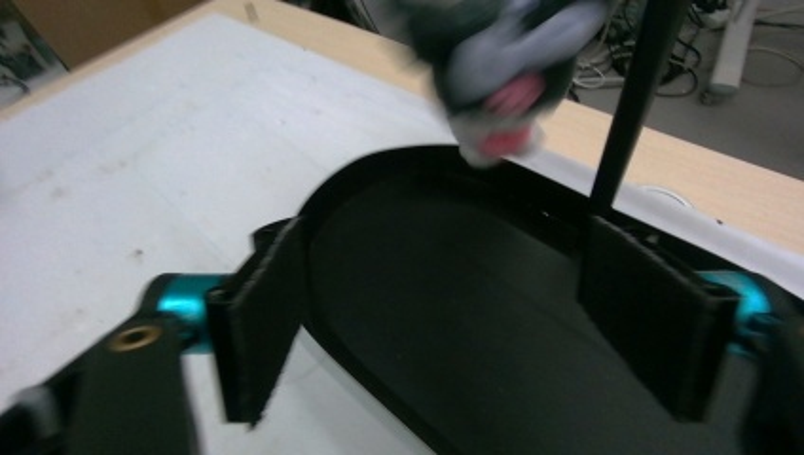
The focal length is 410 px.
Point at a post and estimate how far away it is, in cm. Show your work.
Pixel: (630, 105)
Edges: (619, 98), (648, 109)
Span in the image = √((648 − 619)² + (109 − 98)²) = 31 px
True span ≈ 1.1 cm
Distance = focal length × true span ÷ span in the image = 410 × 1.1 ÷ 31 = 14.5 cm
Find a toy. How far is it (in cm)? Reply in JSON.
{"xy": [503, 57], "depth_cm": 15.7}
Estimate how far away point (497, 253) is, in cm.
25.2
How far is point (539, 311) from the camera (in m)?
0.23
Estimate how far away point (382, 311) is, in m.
0.24
